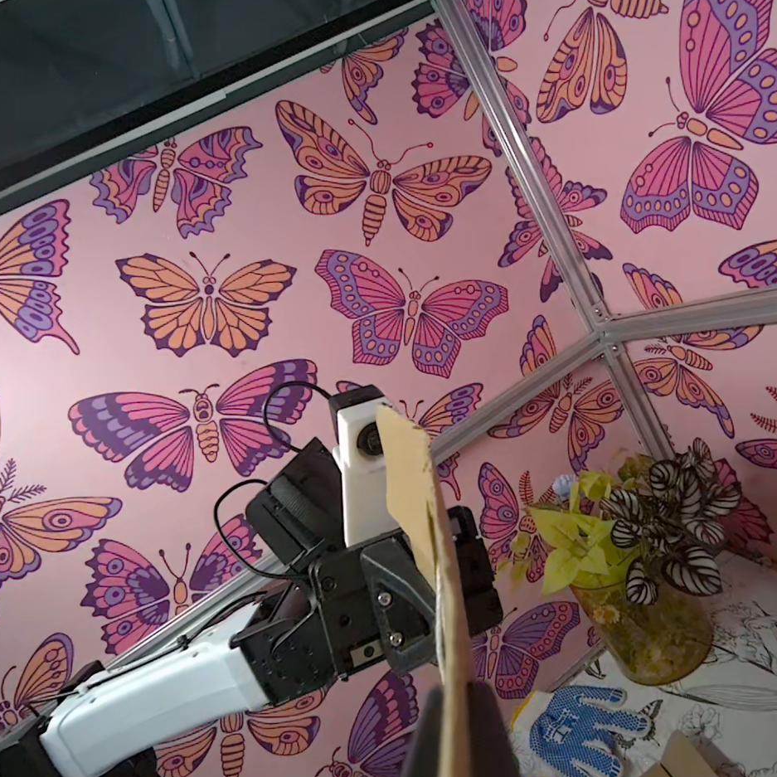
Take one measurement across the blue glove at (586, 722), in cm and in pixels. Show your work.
Actual span: about 13.2 cm
Opposite edges: (551, 766), (616, 688)
Span in pixels = sqrt((616 - 551)^2 + (766 - 688)^2) = 102 px
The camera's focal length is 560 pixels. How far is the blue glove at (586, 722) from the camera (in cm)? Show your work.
Depth = focal length * actual span / span in pixels = 560 * 13.2 / 102 = 72.5 cm
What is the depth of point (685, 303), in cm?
72.9
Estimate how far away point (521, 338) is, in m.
0.907
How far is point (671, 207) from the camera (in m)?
0.687
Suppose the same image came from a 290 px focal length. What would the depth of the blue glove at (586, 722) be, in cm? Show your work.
Depth = focal length * actual span / span in pixels = 290 * 13.2 / 102 = 37.5 cm
